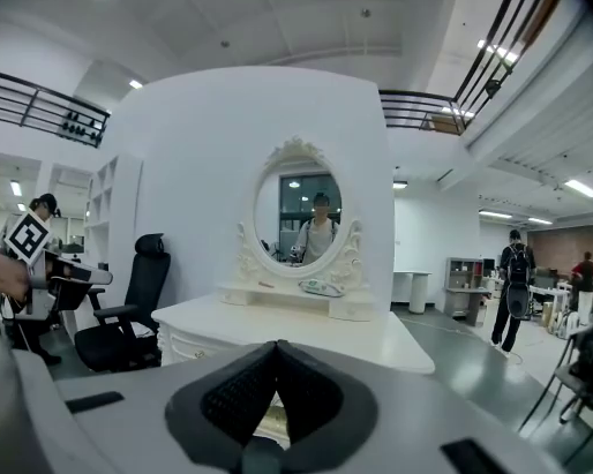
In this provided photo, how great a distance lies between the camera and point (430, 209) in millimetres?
3021

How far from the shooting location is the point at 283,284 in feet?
2.61

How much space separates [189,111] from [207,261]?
1228 mm

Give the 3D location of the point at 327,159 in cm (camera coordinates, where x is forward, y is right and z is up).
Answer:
(81.5, 14.9, 37.1)

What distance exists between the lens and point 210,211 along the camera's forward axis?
0.97 meters

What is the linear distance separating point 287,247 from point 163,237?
969 mm

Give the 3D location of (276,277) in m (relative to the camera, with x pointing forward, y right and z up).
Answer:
(0.822, -0.097, -0.195)

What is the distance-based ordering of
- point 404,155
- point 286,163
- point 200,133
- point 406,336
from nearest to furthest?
point 406,336 → point 286,163 → point 200,133 → point 404,155

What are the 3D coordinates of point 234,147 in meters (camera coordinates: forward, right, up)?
(0.961, -0.358, 0.547)

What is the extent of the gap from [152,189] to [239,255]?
1.05m

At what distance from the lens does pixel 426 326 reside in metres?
2.16

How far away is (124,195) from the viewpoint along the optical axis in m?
1.11

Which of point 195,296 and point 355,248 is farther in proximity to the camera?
point 195,296

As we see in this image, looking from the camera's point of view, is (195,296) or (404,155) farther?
(404,155)

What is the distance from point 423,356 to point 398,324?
228mm

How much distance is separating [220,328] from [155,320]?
0.31 metres

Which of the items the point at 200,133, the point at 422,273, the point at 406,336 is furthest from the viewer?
the point at 422,273

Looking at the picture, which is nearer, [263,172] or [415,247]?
[263,172]

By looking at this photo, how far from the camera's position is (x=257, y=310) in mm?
701

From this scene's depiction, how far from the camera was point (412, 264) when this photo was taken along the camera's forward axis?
3.01 meters

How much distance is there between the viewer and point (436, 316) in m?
2.53

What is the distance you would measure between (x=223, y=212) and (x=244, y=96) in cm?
81.5

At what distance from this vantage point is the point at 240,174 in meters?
0.94
